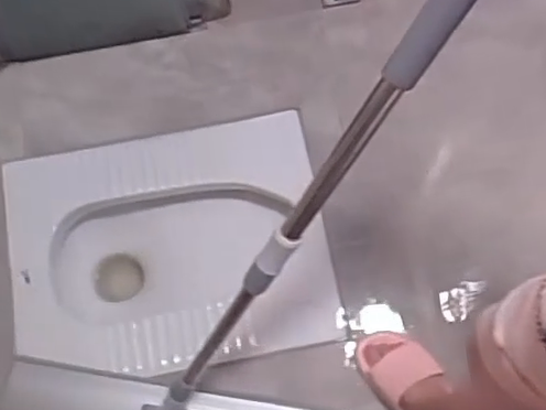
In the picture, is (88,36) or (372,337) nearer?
(372,337)

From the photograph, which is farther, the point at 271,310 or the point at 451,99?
the point at 451,99

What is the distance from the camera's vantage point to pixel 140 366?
1179mm

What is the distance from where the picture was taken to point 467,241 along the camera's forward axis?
1.283m

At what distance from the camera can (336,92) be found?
1361 mm

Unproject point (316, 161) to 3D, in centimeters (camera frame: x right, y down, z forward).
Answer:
(8.6, -8.6, 134.7)

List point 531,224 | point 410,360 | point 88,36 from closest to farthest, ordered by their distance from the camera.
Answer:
point 410,360
point 531,224
point 88,36

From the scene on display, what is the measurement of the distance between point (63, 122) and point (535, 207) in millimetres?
919

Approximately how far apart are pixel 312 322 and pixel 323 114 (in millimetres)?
418

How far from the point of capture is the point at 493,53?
4.442 ft

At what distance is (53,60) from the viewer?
1.388 m

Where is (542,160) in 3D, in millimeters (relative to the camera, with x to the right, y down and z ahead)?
(512, -85, 1292)

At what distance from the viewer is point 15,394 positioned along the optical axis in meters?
1.128

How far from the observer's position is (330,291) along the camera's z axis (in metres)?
1.206

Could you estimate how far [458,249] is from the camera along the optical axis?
1.284 m

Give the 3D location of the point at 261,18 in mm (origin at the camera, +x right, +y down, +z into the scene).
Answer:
(-25, -404, 1479)

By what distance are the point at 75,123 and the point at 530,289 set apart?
3.194ft

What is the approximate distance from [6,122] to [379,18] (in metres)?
0.781

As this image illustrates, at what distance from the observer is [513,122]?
4.381 ft

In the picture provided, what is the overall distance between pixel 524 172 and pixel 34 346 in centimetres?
94.5

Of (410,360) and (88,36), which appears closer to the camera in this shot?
(410,360)

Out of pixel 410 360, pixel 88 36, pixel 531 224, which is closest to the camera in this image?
pixel 410 360

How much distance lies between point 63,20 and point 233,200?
1.591ft
